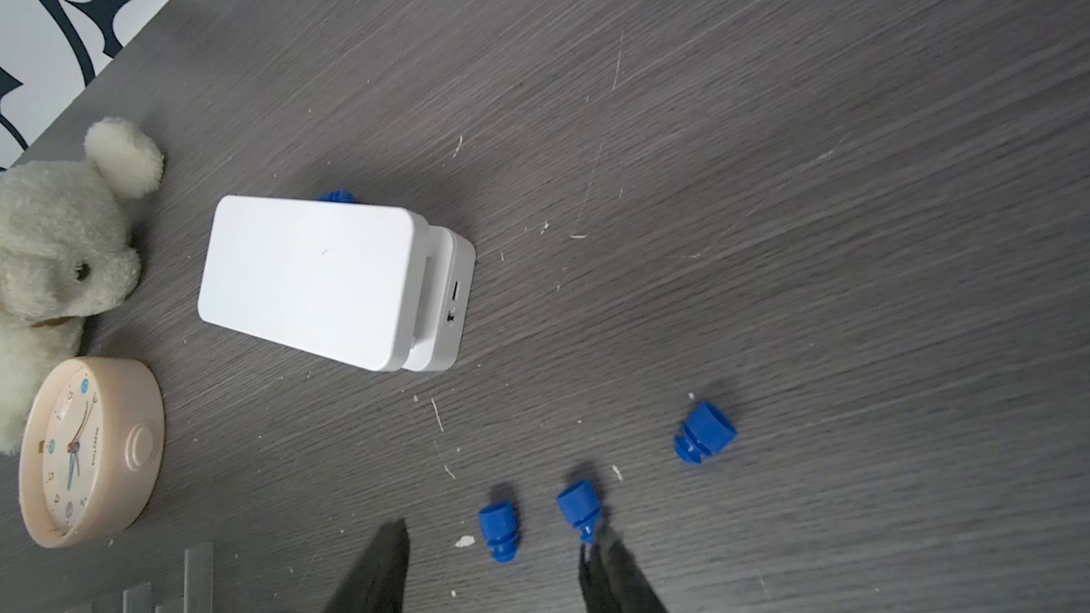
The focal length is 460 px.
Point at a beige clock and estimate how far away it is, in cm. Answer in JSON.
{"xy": [94, 431], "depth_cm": 32.5}
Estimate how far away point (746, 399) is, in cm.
17.6
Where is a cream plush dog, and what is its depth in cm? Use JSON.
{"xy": [39, 264], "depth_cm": 31.5}
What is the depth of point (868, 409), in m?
0.16
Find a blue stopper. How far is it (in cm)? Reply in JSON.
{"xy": [707, 434], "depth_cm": 17.1}
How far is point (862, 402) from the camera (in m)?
0.16
